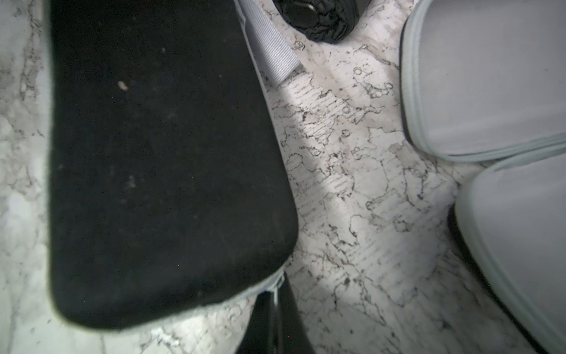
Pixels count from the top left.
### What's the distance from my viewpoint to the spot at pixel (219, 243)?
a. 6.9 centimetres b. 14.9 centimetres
a

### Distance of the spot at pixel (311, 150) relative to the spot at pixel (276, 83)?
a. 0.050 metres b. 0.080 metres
a

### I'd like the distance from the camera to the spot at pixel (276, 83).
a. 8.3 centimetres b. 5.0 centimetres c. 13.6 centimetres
c

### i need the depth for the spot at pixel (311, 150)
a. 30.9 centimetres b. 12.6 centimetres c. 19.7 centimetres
b

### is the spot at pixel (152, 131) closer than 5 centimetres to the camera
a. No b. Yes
a

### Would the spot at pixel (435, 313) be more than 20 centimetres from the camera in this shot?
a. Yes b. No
b

